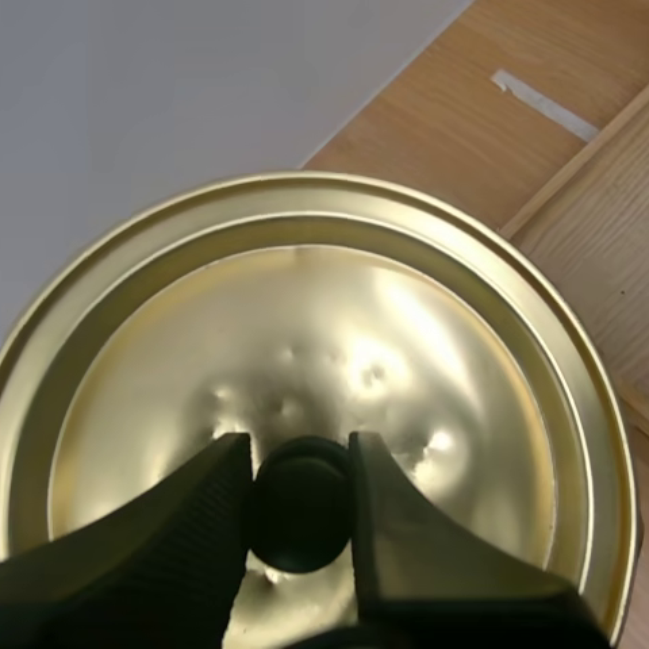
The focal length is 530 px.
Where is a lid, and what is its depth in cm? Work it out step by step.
Location: (280, 307)
Edge pixels: (0, 356), (622, 423)
Size in pixels = √((622 - 0)² + (423 - 356)²) = 626 px
True size ≈ 15.9 cm
Depth = focal length · true size / size in pixels = 530 · 15.9 / 626 = 13.5 cm
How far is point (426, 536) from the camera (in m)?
0.070
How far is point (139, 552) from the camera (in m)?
0.069
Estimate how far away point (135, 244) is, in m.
0.138
